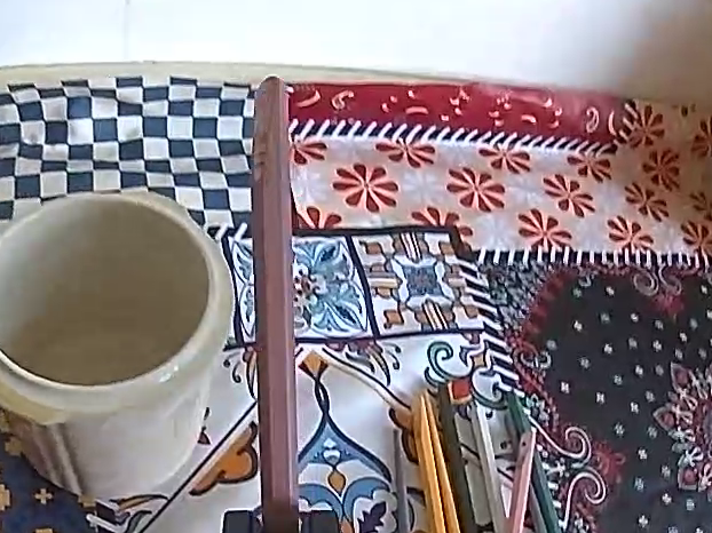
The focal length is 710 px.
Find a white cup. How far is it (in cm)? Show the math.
Position in the image: (96, 309)
Edges: (38, 207), (184, 460)
Span in the image = √((184 − 38)² + (460 − 207)²) = 292 px
Actual span ≈ 11.1 cm
Depth = focal length × actual span ÷ span in the image = 710 × 11.1 ÷ 292 = 27.0 cm
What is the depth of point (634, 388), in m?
0.357
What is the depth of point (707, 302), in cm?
40.7
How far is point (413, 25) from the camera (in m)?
0.372
